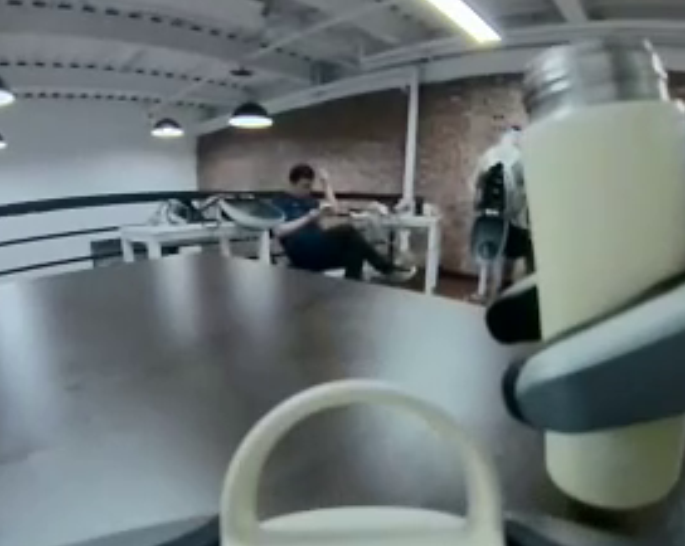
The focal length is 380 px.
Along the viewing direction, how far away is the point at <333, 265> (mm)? 2650
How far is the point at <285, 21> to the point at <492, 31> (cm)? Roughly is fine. 204
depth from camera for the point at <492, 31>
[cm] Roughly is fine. 267
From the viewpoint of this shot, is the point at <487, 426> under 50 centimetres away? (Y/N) Y
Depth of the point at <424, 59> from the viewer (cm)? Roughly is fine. 401
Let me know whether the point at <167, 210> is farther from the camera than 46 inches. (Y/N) Y
